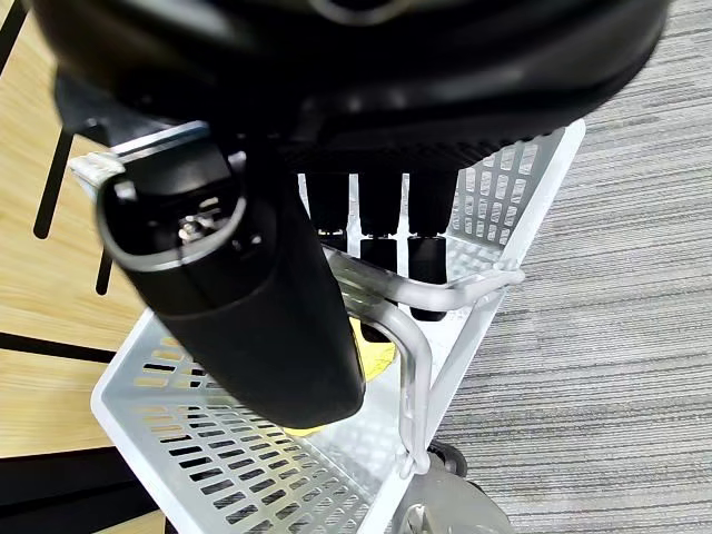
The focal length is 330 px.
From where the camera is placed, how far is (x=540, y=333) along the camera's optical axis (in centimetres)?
56.9

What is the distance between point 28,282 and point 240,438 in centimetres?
30.7

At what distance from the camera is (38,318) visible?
1.253ft

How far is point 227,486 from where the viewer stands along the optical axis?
10.71 inches

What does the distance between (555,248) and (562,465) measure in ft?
1.167

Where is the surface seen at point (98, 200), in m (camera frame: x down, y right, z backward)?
(-0.014, -0.046, -0.060)

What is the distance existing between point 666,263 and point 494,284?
2.064 feet

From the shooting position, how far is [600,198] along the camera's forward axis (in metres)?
0.620

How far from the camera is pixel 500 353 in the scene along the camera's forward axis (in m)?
0.573

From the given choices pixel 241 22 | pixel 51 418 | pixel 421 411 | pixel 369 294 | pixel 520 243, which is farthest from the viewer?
pixel 51 418

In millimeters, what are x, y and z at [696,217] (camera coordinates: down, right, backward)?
(-105, 590, -570)

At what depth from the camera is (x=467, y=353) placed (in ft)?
0.772

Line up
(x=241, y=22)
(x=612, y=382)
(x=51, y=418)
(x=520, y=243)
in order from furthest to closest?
(x=612, y=382)
(x=51, y=418)
(x=520, y=243)
(x=241, y=22)

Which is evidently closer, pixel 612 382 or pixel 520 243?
pixel 520 243

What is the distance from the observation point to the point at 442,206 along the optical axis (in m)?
0.106

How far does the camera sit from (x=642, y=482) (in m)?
0.475

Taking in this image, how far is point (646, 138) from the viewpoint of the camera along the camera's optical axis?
637mm

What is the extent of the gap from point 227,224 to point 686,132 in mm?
901

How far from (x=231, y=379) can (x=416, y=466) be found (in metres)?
0.164

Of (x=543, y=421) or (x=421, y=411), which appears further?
(x=543, y=421)

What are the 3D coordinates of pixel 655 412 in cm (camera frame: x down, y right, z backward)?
(20.0, 45.2, -49.8)

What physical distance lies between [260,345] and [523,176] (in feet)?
0.900

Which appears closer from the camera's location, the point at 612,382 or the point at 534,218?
the point at 534,218
